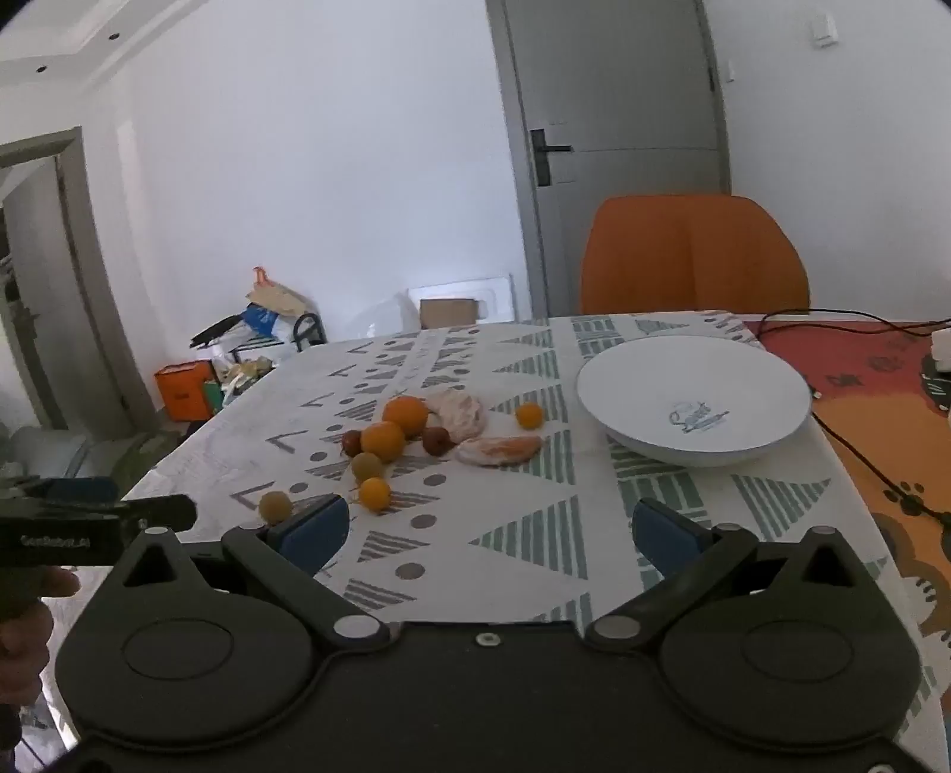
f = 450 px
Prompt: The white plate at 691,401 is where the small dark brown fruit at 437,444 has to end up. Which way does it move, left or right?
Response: Right.

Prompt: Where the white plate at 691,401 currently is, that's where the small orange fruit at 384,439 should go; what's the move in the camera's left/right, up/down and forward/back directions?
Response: 27.7 cm to the right, 3.2 cm up and 1.3 cm forward.

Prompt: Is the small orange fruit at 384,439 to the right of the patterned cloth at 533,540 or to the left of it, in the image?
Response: Left.

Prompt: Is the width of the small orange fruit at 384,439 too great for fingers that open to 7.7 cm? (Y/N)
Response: N.

